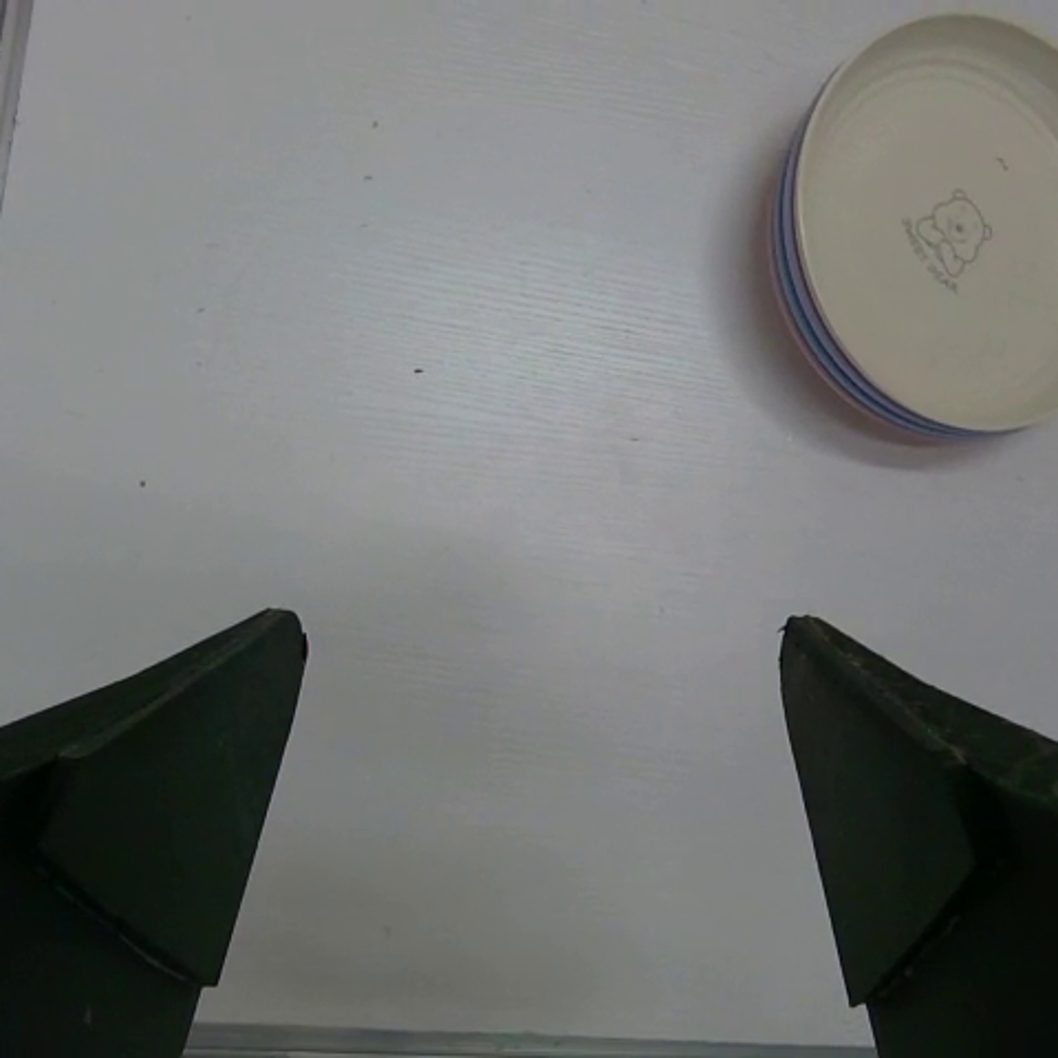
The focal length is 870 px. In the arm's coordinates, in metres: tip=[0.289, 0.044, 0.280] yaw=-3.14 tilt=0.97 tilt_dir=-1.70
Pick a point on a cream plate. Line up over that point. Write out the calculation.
Cream plate: at (968, 199)
Spot straight below the gripper: (458, 612)
Offset right in the picture ≈ 0.249 m
Offset up in the picture ≈ 0.206 m
Picture right, in the arm's axes = (cos(yaw), sin(yaw)) = (cos(-3.14), sin(-3.14)) = (-1.000, -0.002)
Picture up, in the arm's axes = (-sin(yaw), cos(yaw)) = (0.002, -1.000)
Move = offset right × picture right + offset up × picture up = 0.249 × (-1.000, -0.002) + 0.206 × (0.002, -1.000) = (-0.249, -0.206) m
Target = tip + move = (0.289, 0.044) + (-0.249, -0.206) = (0.040, -0.162) m
Distance to move = √((-0.249)² + (-0.206)²) = 0.323 m
Lined up before moving (within 0.02 m)? 0.323 ≥ 0.02, so no
